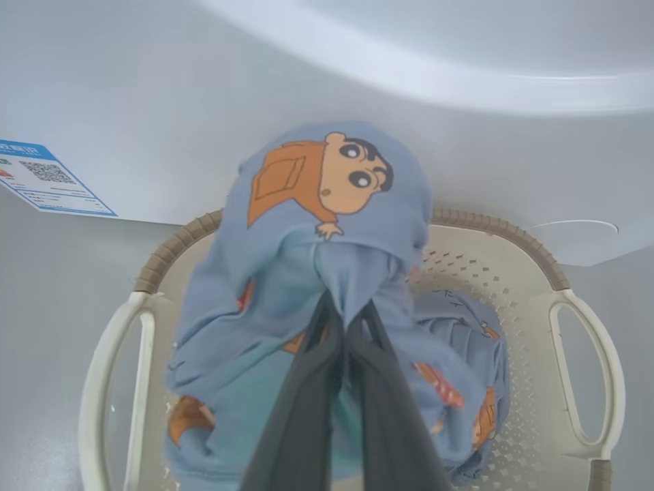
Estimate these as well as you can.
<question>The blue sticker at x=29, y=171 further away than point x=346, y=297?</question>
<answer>yes</answer>
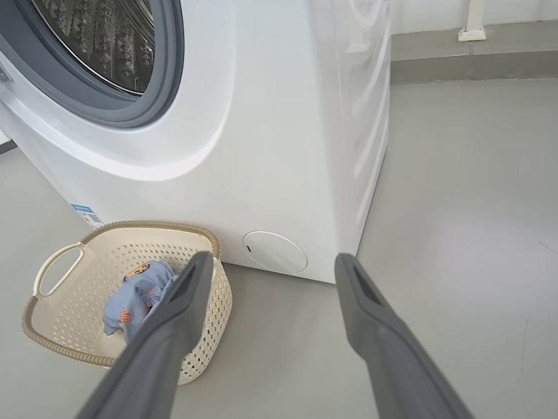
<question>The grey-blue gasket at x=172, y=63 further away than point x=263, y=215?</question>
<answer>no</answer>
